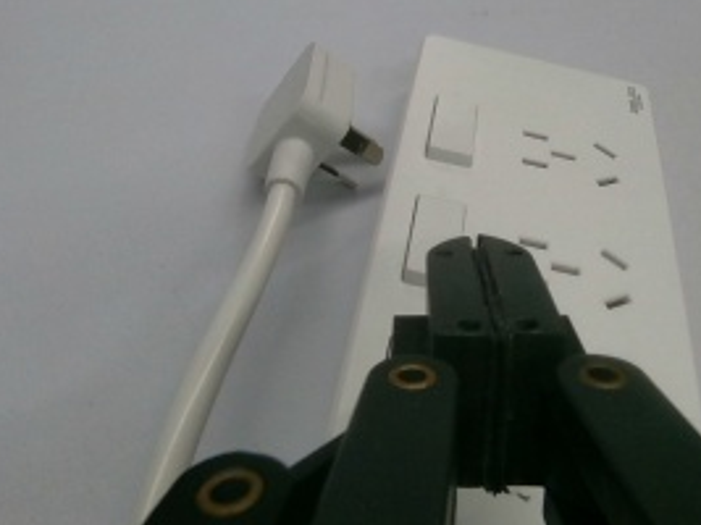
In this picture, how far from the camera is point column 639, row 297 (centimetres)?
14.3

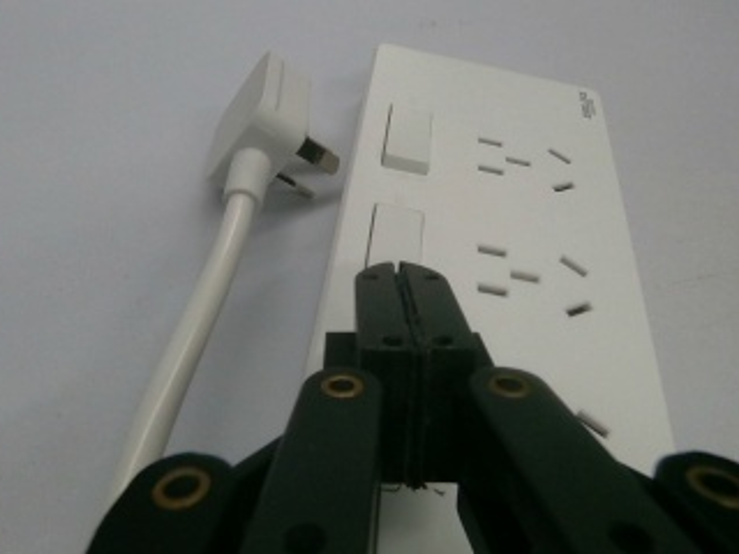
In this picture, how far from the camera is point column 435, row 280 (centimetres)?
9.8

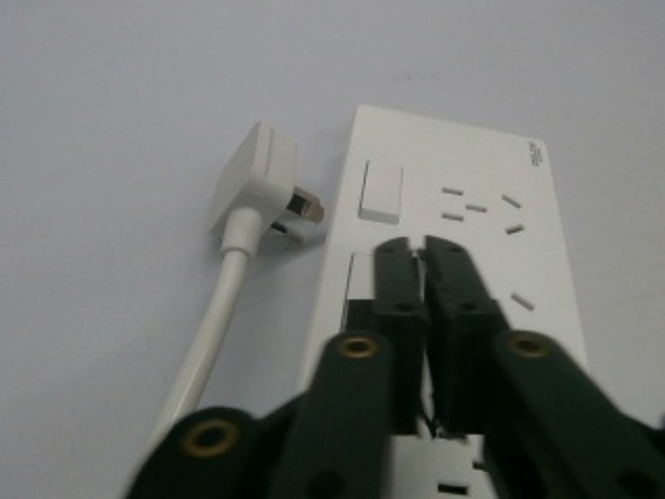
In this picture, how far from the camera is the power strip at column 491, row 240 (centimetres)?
15.5

